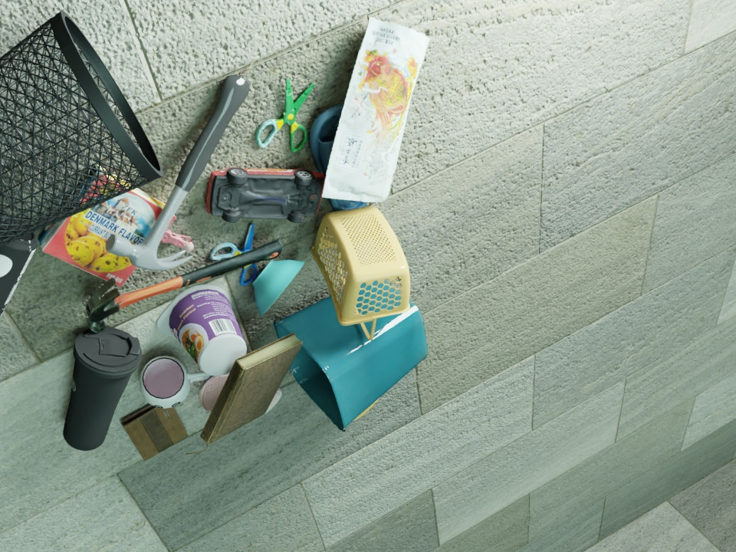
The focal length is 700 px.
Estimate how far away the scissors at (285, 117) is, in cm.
107.2
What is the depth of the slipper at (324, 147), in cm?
114.4
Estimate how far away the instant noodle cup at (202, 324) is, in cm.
117.8
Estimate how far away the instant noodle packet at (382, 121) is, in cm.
108.4
